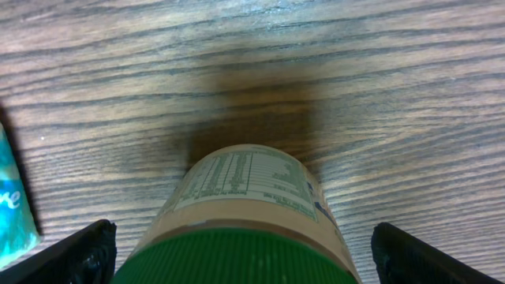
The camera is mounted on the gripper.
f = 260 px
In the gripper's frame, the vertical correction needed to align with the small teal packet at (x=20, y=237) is 0.021 metres down.
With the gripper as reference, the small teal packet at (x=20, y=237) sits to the left.
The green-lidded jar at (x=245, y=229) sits 0.037 metres from the gripper's fingertips.
